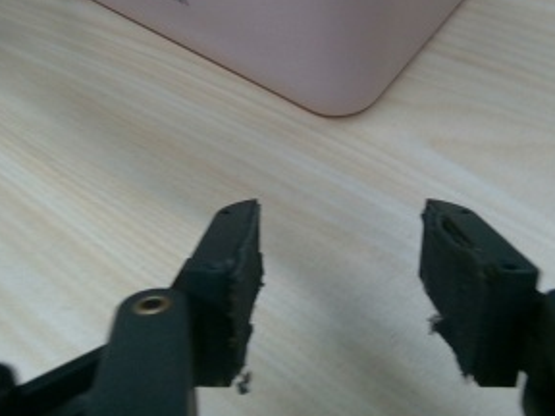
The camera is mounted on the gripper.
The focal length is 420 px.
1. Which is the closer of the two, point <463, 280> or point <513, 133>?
Point <463, 280>
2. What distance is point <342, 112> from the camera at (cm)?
17.2 cm
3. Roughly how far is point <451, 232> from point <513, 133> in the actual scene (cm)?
10.5 cm
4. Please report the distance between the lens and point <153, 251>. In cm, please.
15.3 cm
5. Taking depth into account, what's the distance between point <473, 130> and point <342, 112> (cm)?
5.4 cm
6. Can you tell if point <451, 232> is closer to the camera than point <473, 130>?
Yes
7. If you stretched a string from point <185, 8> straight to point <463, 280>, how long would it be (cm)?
16.2 cm
